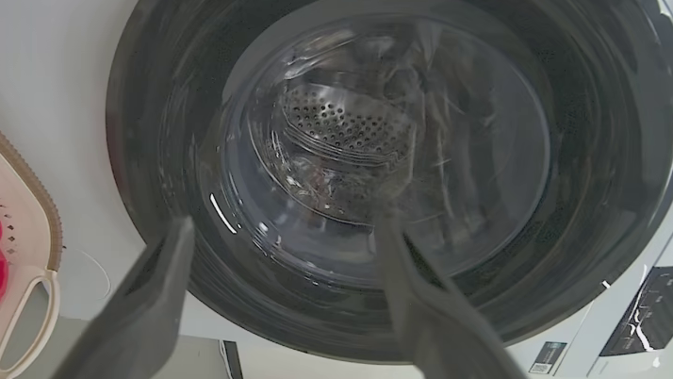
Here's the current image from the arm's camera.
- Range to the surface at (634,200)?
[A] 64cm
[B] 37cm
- [B]
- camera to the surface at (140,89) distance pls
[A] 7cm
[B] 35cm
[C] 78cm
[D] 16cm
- [B]
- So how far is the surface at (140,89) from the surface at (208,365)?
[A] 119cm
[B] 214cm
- [A]
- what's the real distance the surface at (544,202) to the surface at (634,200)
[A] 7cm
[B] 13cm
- [A]
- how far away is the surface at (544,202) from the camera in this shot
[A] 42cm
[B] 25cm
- [A]
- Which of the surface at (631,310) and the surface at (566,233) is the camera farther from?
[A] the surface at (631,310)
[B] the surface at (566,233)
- [A]
